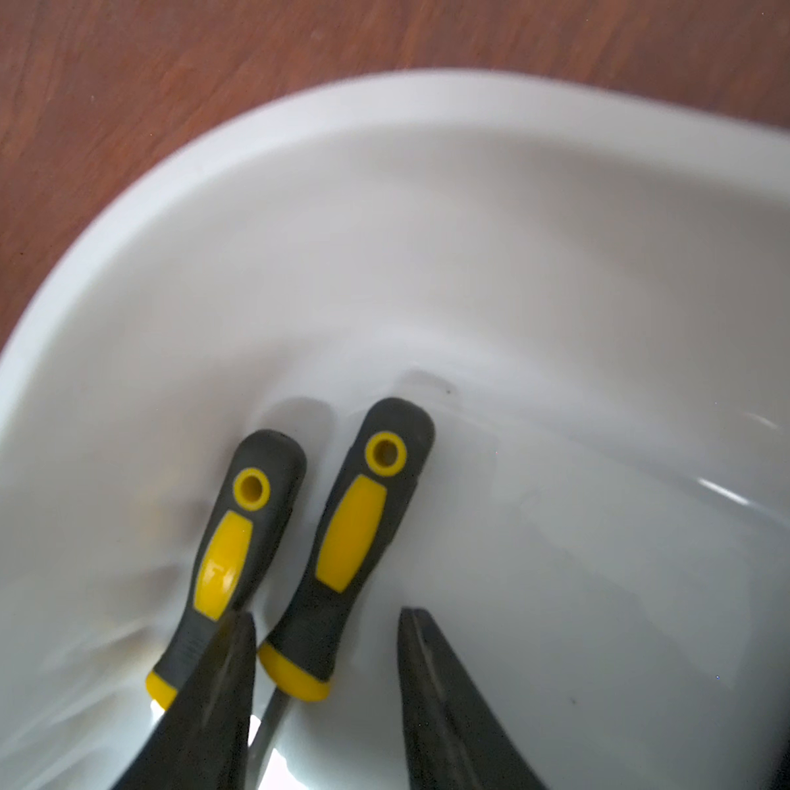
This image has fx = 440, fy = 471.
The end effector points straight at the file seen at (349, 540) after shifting 0.2 cm to the right and 2.2 cm up.
